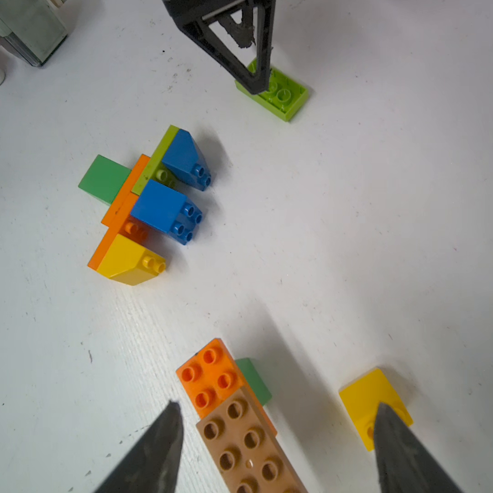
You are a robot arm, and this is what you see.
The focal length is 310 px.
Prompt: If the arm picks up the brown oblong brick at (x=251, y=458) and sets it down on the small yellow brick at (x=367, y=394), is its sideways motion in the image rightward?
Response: yes

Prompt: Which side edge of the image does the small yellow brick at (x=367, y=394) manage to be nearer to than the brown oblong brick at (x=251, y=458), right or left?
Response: right

